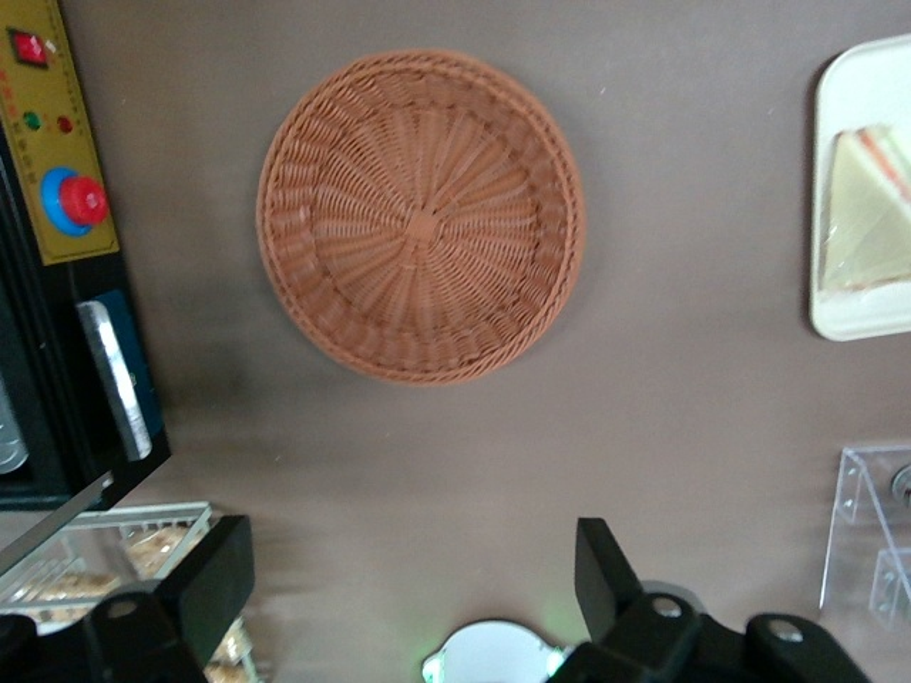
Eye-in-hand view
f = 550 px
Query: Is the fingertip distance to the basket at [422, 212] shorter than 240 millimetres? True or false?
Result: false
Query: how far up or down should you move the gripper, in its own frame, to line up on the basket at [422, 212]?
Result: up 120 millimetres
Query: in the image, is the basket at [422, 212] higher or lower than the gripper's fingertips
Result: higher
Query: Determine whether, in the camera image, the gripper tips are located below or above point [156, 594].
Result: above
